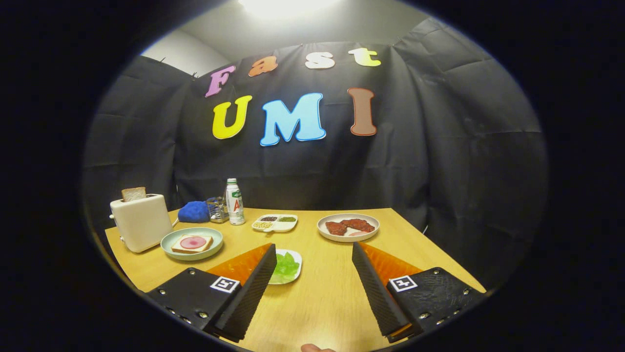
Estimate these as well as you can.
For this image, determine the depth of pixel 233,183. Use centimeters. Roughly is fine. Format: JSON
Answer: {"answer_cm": 56}
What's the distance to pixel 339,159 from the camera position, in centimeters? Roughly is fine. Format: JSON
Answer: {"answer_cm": 78}
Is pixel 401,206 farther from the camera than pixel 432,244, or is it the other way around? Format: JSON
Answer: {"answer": "pixel 401,206"}
